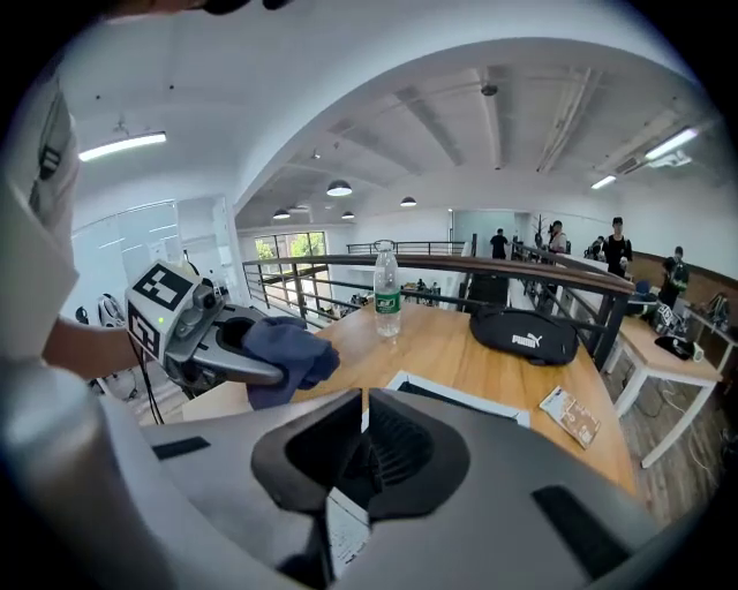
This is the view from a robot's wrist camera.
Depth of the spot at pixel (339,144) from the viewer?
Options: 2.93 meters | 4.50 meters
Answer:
2.93 meters
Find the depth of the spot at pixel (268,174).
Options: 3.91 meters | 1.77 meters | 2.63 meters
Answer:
1.77 meters
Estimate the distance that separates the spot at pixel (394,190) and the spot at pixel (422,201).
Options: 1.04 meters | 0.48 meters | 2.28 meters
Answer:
1.04 meters
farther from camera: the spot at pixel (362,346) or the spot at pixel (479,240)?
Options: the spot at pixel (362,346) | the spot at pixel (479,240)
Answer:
the spot at pixel (479,240)
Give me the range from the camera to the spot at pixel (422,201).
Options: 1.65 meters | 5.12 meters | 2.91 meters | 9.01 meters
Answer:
5.12 meters
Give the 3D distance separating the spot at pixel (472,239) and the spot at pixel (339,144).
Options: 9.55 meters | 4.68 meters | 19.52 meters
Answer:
4.68 meters
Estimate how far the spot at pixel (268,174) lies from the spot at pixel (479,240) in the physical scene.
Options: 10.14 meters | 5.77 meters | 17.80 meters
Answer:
5.77 meters
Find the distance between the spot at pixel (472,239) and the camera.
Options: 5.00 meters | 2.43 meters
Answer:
5.00 meters
